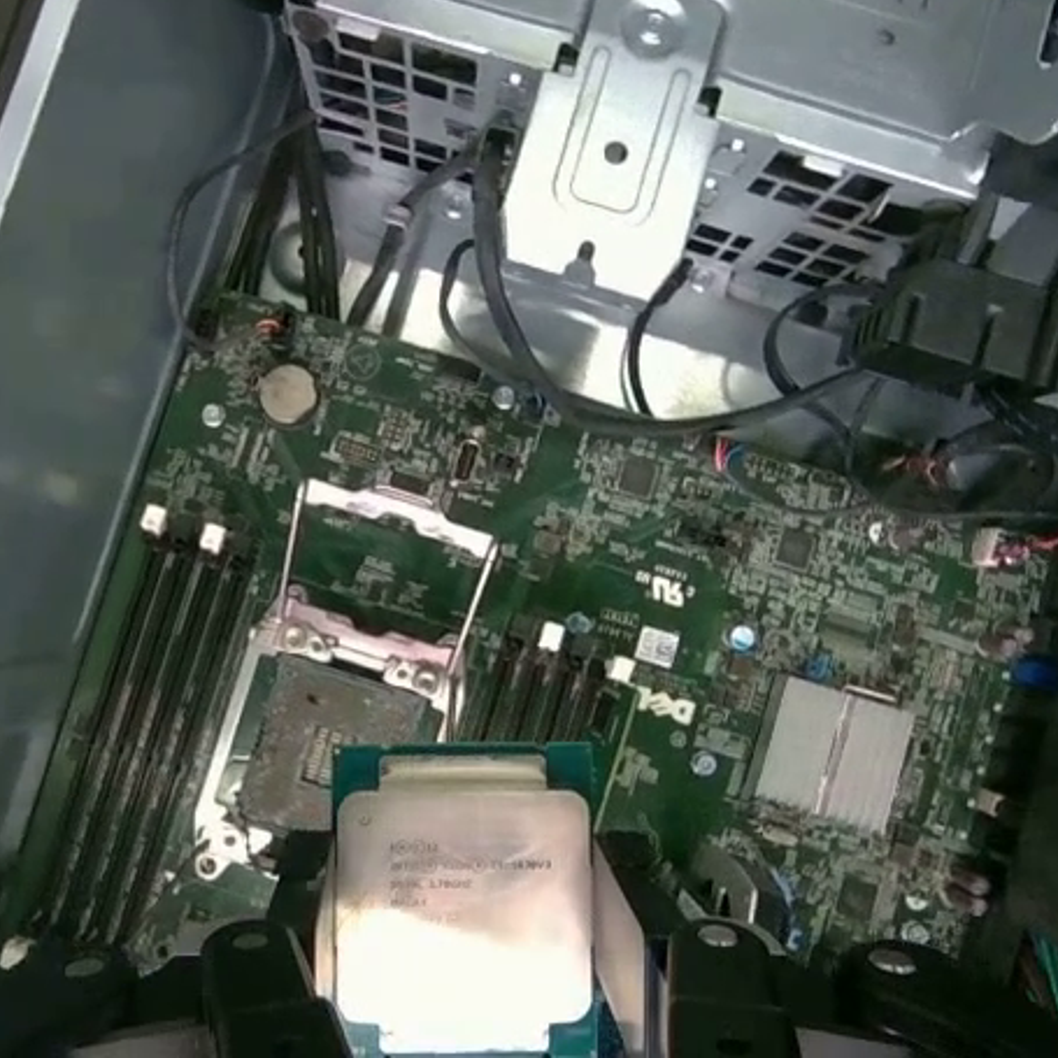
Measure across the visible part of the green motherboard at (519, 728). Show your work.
Real size ≈ 30.0 cm
Edge pixels: (101, 607), (956, 856)
Size in pixels = sqrt((956 - 101)^2 + (856 - 607)^2) = 891 px
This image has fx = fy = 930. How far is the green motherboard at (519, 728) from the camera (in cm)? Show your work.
Distance = focal length * real size / size in pixels = 930 * 30.0 / 891 = 31.3 cm
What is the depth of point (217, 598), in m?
0.32
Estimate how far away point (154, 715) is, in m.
0.31
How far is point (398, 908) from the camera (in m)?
0.15
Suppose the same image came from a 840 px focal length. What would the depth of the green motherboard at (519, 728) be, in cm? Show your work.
Distance = focal length * real size / size in pixels = 840 * 30.0 / 891 = 28.3 cm
